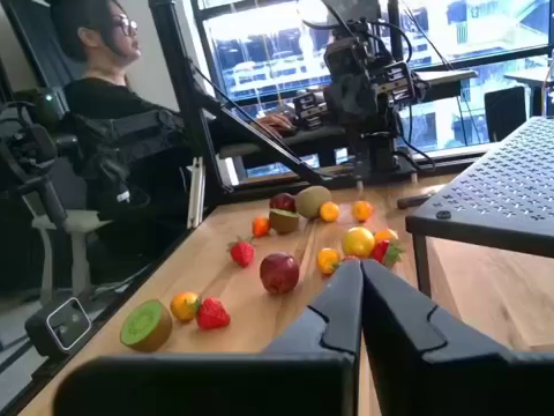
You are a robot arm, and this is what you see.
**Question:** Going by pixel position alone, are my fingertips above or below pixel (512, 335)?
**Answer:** Above.

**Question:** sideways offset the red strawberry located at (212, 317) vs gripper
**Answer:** Left by 13.5 centimetres.

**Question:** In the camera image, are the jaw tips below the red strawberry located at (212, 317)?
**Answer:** No.

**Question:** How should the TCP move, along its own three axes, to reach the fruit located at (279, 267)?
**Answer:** Left by 6.9 centimetres, down by 15.6 centimetres, forward by 28.1 centimetres.

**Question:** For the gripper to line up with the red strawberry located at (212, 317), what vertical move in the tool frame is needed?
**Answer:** Down by 18.8 centimetres.

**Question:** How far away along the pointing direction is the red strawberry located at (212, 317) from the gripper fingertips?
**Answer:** About 23.2 centimetres.

